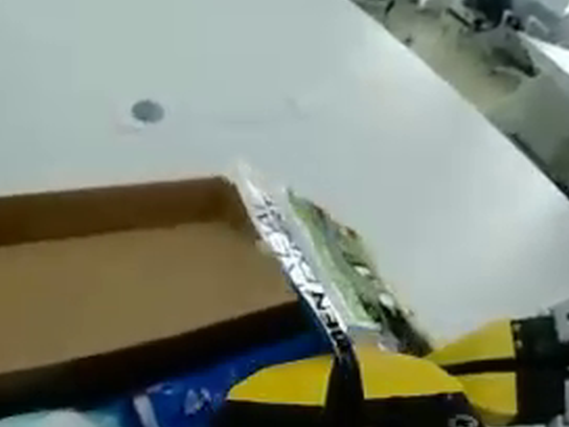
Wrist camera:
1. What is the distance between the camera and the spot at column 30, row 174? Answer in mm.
Approximately 378 mm.
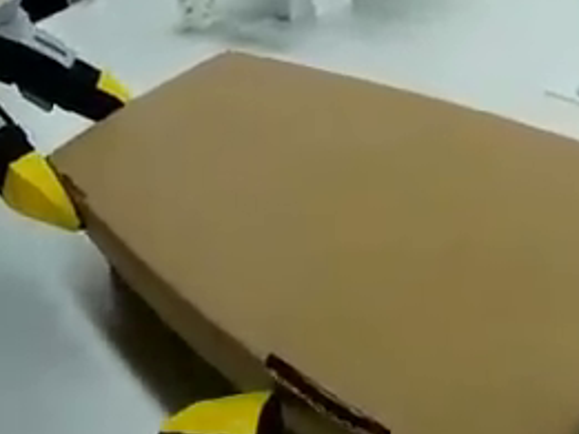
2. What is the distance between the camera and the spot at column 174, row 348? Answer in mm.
Approximately 252 mm.
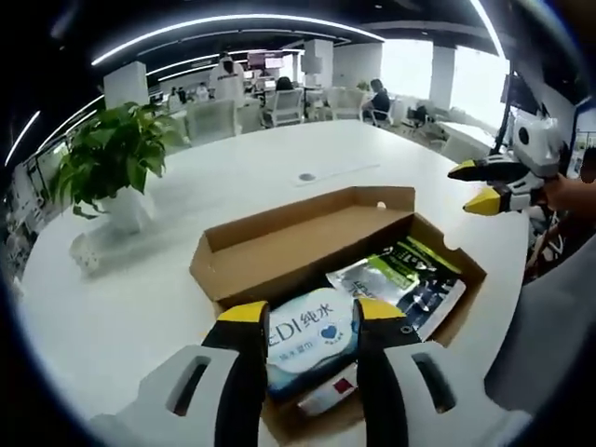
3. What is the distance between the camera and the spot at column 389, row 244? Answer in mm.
Approximately 268 mm.
